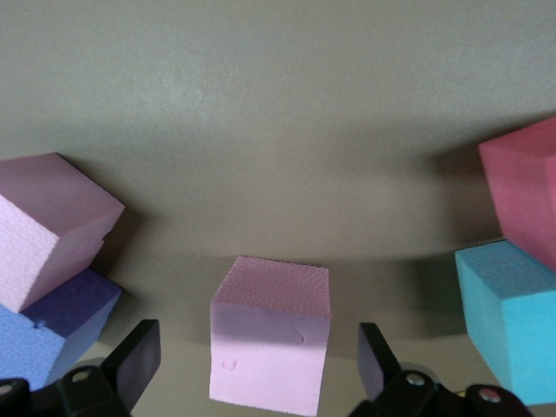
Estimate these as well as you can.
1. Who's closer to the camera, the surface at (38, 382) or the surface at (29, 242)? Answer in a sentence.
The surface at (29, 242) sits closer.
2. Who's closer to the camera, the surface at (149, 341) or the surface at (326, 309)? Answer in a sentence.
The surface at (149, 341) sits closer.
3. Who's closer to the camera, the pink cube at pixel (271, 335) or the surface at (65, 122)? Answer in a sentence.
The pink cube at pixel (271, 335) sits closer.
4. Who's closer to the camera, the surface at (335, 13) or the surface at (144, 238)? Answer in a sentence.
The surface at (335, 13) sits closer.
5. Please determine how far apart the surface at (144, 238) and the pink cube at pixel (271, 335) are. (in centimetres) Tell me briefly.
Around 12 centimeters.
